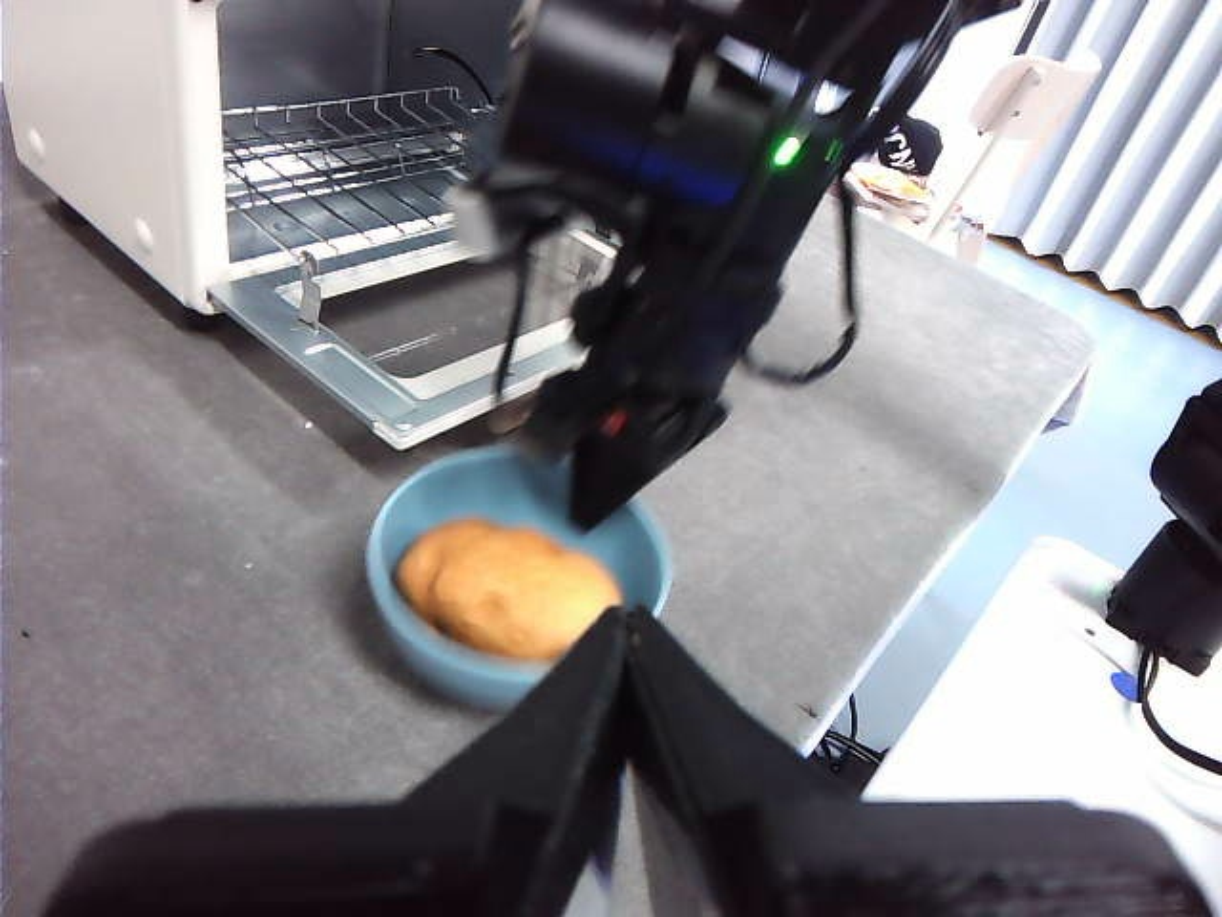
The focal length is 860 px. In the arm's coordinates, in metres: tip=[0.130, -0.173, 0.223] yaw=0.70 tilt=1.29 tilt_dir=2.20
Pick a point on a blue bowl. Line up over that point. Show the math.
Blue bowl: pixel (499, 486)
Where the gripper would land: below the image
Error right in the image ≈ -0.023 m
Error up in the image ≈ 0.221 m
Image right, in the arm's axes = (cos(yaw), sin(yaw)) = (cos(0.70), sin(0.70)) = (0.765, 0.644)
Image up, in the arm's axes = (-sin(yaw), cos(yaw)) = (-0.644, 0.765)
Move = error right × image right + error up × image up = -0.023 × (0.765, 0.644) + 0.221 × (-0.644, 0.765) = (-0.160, 0.154) m
New position = tip + move = (0.130, -0.173) + (-0.160, 0.154) = (-0.030, -0.019) m
Length of the move = √((-0.160)² + 0.154²) = 0.222 m
Lined up before the move (within 0.02 m)? 0.222 ≥ 0.02, so no
